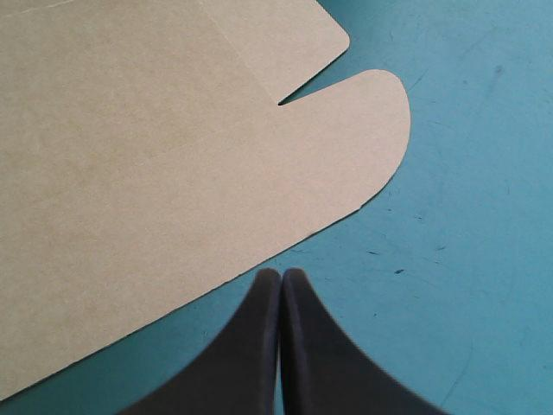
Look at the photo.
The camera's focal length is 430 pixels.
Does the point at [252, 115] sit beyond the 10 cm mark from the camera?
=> yes
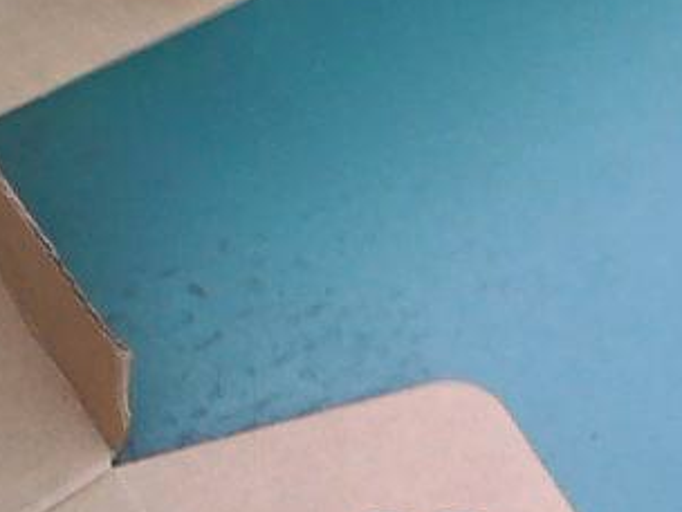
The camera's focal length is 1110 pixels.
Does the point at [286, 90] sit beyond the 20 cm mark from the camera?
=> yes
